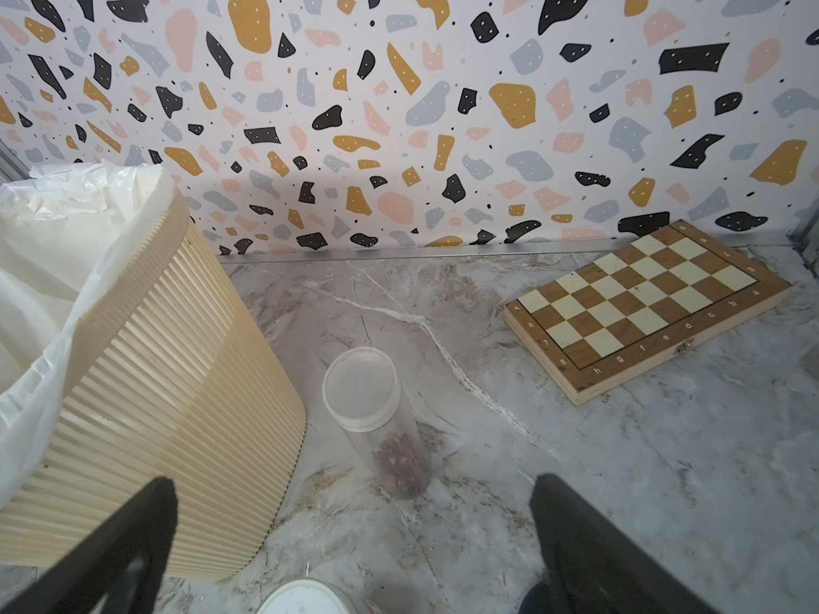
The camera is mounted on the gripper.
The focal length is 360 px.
End to end, the chessboard spans about 24 centimeters.
The chessboard has a width of 13 centimeters.
The real-world width of the round white lid at 361,378 is close to 5 centimeters.
Of the two, the cream ribbed bin and the chessboard, the one nearest the camera is the cream ribbed bin.
